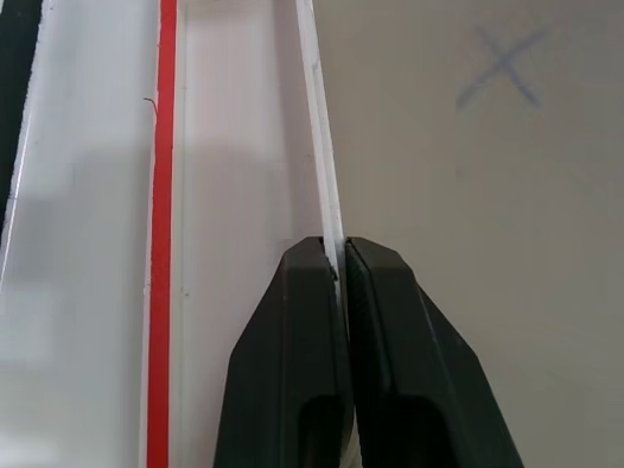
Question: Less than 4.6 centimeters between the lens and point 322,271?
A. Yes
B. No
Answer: B. No

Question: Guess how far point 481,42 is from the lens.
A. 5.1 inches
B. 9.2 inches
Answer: A. 5.1 inches

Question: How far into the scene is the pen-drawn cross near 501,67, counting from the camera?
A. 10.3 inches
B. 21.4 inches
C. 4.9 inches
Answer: C. 4.9 inches

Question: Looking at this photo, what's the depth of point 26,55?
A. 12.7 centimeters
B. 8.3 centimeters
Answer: A. 12.7 centimeters

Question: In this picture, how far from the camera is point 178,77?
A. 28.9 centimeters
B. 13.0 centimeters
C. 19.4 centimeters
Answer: B. 13.0 centimeters

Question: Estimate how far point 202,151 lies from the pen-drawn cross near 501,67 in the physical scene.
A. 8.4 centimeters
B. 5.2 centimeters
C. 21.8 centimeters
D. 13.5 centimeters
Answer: A. 8.4 centimeters

